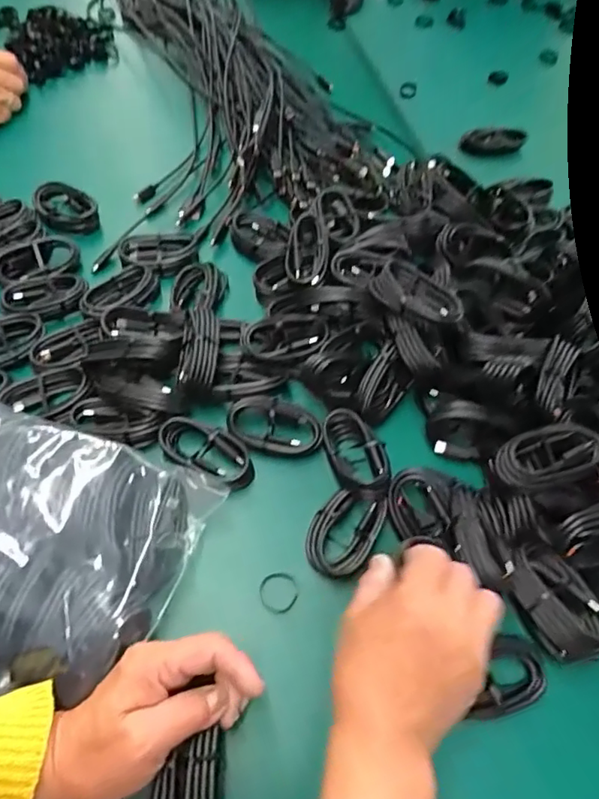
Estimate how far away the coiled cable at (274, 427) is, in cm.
42.4
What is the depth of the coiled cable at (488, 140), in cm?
65.4
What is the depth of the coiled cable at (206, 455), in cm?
41.3
